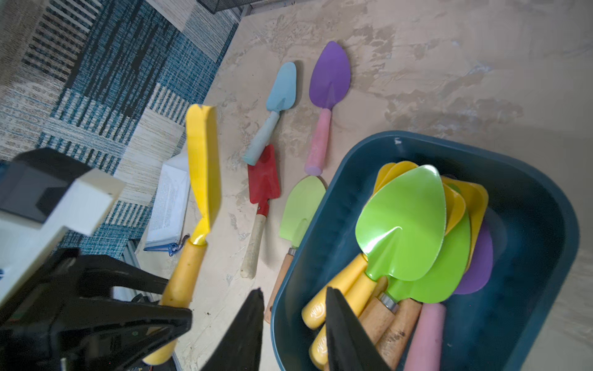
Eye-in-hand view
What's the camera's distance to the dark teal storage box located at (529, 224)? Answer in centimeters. ~16.4cm
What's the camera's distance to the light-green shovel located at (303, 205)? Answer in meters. ~0.313m
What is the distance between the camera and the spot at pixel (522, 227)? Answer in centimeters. ~17.3cm
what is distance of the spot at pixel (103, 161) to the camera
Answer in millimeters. ~544mm
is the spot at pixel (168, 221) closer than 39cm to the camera No
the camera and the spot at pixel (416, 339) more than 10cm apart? Yes
